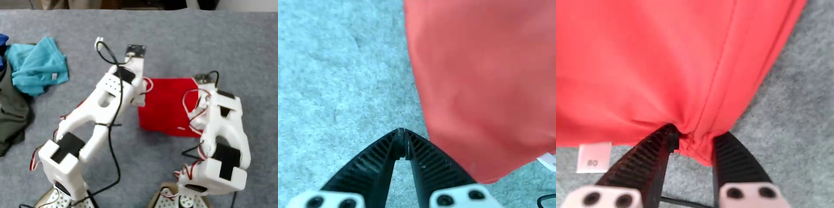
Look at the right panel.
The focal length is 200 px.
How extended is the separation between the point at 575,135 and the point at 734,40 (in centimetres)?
11.0

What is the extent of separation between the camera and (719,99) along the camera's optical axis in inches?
4.18

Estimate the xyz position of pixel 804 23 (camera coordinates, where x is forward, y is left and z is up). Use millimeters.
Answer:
(90, -51, 36)

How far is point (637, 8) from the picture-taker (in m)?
0.09

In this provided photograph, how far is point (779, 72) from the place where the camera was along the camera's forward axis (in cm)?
10.3

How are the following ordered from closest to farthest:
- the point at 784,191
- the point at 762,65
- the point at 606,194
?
1. the point at 606,194
2. the point at 762,65
3. the point at 784,191

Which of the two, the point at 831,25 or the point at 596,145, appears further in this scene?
the point at 596,145

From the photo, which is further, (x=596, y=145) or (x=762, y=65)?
(x=596, y=145)

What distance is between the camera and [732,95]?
0.11m

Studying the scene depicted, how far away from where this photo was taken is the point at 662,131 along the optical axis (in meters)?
0.12

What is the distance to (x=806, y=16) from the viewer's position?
0.292ft

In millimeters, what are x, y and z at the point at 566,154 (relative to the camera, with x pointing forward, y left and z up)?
(144, 92, -39)

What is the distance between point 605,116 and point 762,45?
95 mm

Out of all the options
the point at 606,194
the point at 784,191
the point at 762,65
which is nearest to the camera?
the point at 606,194

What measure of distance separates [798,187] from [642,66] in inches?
5.44

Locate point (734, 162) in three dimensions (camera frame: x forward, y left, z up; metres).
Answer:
(0.093, -0.020, -0.029)

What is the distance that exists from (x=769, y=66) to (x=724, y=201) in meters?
0.07

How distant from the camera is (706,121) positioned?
11.3 cm

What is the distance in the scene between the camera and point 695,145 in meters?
0.12

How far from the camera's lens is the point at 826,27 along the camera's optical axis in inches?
3.56

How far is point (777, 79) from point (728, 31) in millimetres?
38

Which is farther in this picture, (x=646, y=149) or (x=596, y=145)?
(x=596, y=145)

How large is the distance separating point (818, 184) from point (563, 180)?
0.20 metres
